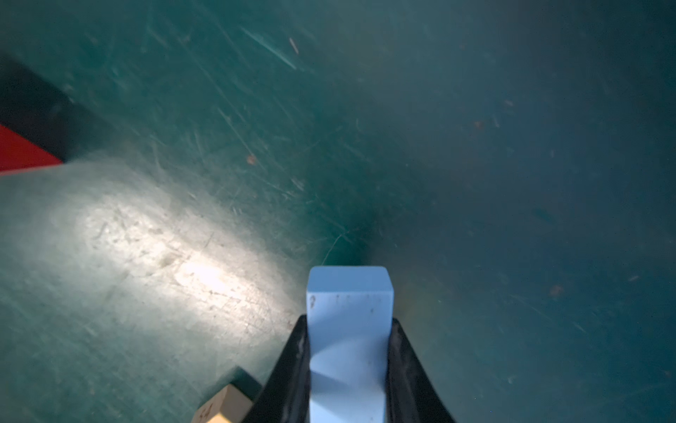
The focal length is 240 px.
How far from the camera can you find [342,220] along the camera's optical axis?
0.364ft

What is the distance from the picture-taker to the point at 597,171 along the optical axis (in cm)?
11.6

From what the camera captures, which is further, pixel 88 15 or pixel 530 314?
pixel 530 314

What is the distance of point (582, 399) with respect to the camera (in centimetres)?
14.4

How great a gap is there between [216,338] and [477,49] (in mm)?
173

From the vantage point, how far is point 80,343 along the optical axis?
0.370 ft

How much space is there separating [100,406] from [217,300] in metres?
0.083

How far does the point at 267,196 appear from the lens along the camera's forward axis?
106 mm

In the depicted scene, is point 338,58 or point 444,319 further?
point 444,319

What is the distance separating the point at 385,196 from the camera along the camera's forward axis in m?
0.111

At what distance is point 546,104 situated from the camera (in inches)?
4.25

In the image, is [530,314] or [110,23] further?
[530,314]

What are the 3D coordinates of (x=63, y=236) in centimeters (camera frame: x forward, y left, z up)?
(10.3, 11.8, -1.2)

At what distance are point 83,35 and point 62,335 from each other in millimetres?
124

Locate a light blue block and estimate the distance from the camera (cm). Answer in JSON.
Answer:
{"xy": [349, 289], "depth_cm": 8.0}

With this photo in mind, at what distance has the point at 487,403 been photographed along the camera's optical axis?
0.139 metres

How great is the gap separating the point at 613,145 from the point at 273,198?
0.538ft

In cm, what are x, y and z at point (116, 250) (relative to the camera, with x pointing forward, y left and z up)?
(10.6, 9.8, -1.9)
